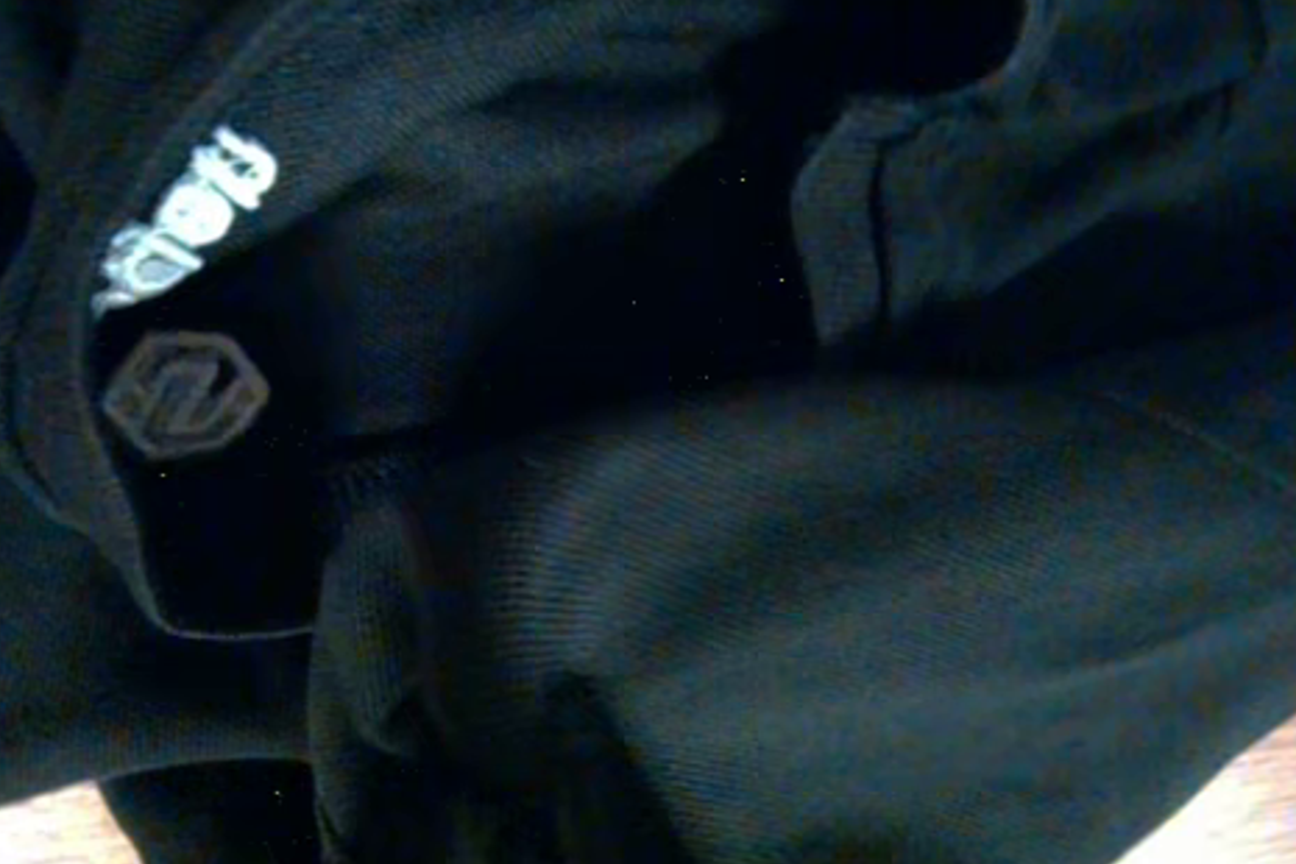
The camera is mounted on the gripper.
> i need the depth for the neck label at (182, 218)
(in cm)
around 9.2 cm
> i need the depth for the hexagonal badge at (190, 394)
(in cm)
around 11.0 cm
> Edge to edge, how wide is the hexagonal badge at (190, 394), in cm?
around 1.7 cm
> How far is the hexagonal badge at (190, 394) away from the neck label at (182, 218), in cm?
around 2.6 cm
